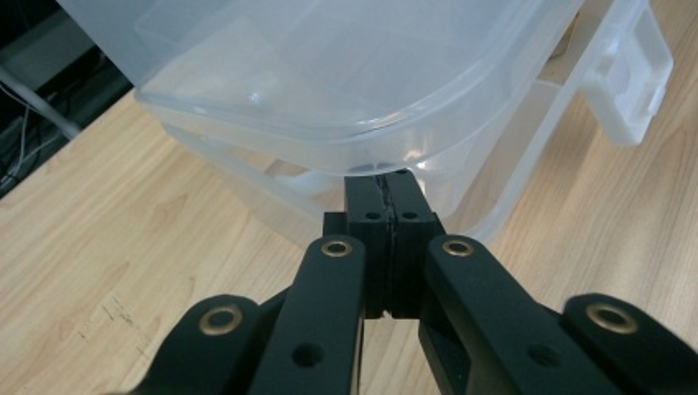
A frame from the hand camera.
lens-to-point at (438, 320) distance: 7.8 centimetres
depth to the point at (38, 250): 29.7 centimetres
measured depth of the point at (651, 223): 20.6 centimetres
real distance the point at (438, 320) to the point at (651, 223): 20.2 centimetres
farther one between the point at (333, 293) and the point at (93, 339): The point at (93, 339)
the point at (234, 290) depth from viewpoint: 23.9 centimetres
